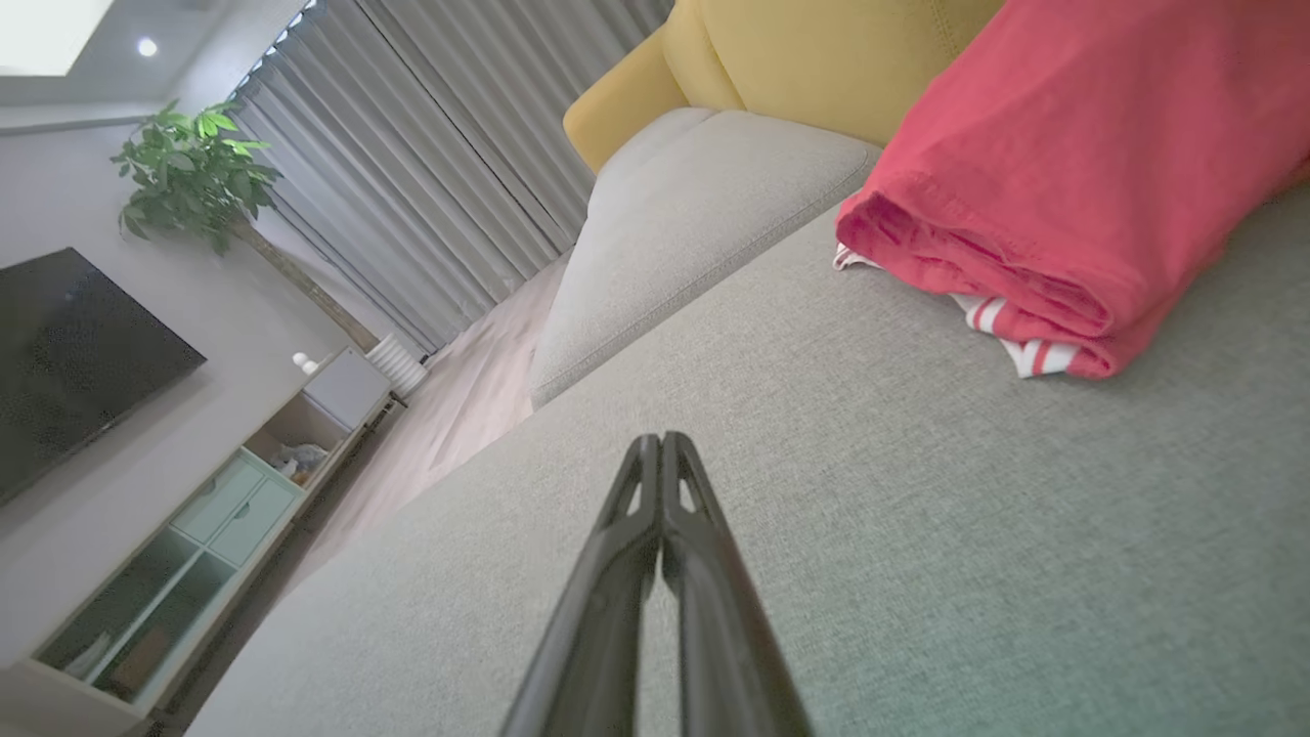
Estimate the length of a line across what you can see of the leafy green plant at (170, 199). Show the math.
Real size ≈ 72.0 cm
Edges: (133, 234), (236, 138)
Size in the image = √((236 - 133)² + (234 - 138)²) = 141 px
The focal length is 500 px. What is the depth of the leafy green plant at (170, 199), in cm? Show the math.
Depth = focal length · real size / size in the image = 500 · 72.0 / 141 = 255.3 cm
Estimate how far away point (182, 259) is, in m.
2.58
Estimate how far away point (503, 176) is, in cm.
338.2
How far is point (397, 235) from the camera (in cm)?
355.7
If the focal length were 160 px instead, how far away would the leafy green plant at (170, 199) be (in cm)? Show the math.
Depth = focal length · real size / size in the image = 160 · 72.0 / 141 = 81.7 cm
